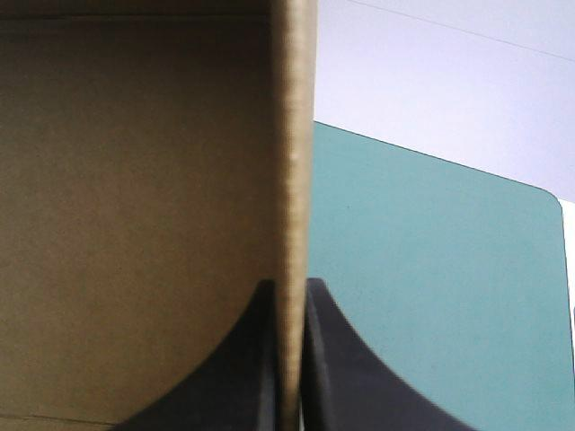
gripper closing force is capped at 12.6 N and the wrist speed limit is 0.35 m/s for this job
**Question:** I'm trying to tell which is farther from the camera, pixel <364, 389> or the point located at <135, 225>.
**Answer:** the point located at <135, 225>

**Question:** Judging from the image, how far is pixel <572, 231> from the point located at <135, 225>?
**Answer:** roughly 31.1 inches

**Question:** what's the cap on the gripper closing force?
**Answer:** 12.6 N

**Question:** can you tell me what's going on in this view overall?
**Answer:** it's a very close view of a flat brown panel on the left, with a pale, blurry upright edge running down near the middle. to the right is a plain teal surface with a pale lavender area above it, and there's a dark shadowy shape at the bottom.

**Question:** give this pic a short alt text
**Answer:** close-up of a brown panel with a blurry pale edge beside a teal surface.

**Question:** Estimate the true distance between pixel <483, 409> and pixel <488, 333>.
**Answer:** roughly 3.5 inches

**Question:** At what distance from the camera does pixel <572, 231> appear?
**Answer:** roughly 29.5 inches

